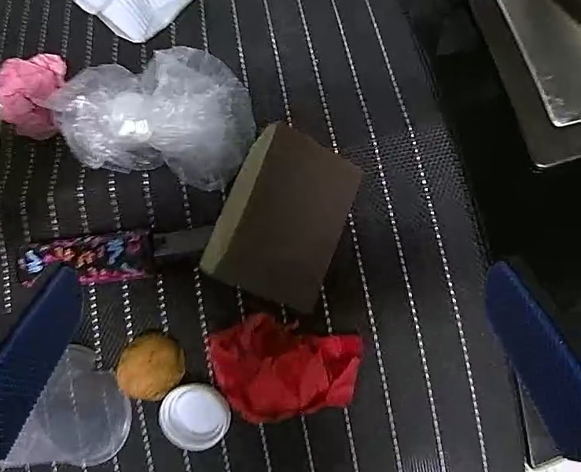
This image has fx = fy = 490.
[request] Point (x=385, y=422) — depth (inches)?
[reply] 8.5
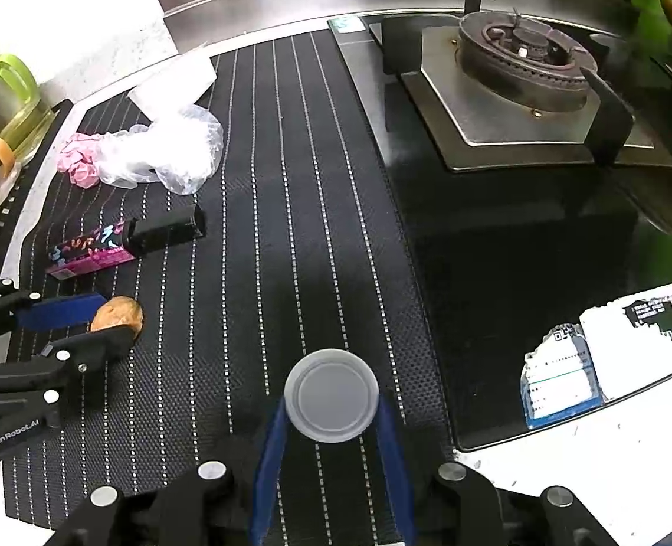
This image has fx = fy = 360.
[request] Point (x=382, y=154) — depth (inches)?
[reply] 8.6
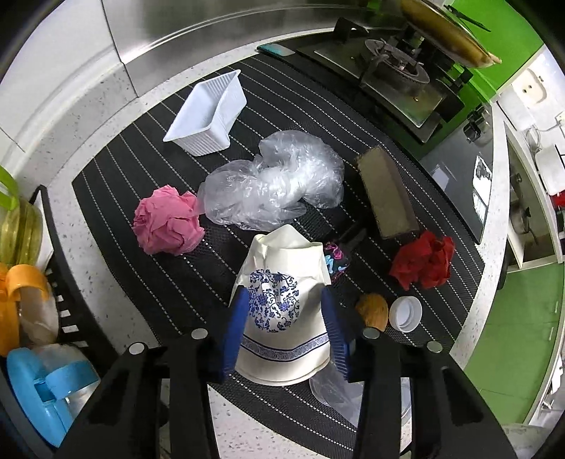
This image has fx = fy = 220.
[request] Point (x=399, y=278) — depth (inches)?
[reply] 6.4
